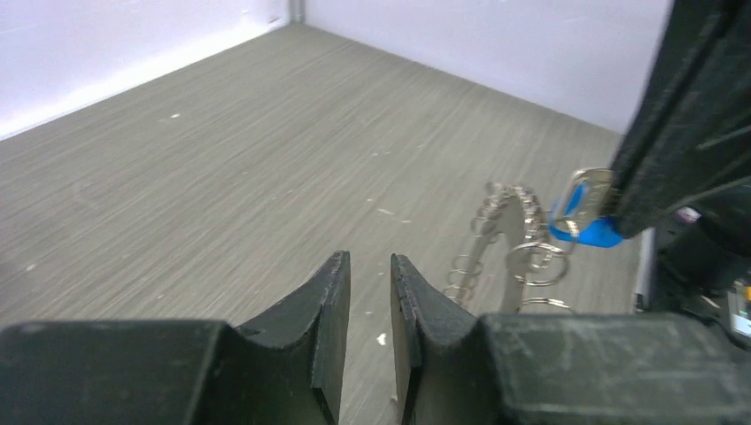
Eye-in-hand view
<question>Straight-line distance, gripper fingertips to the blue-tagged key?</question>
<answer>approximately 3.0 in</answer>
